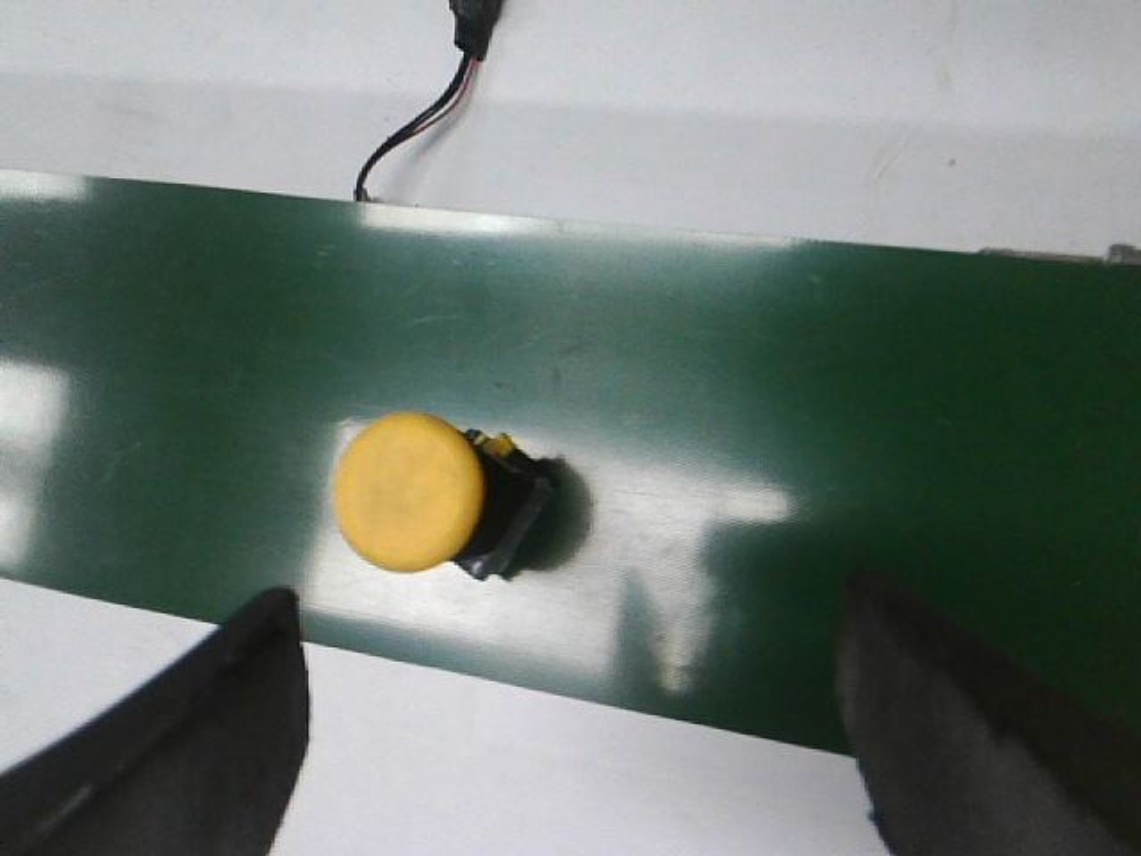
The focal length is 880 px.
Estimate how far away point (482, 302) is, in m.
0.29
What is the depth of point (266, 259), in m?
0.31
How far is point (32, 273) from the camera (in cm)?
33.1
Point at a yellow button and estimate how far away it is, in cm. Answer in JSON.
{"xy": [410, 477], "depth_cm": 20.4}
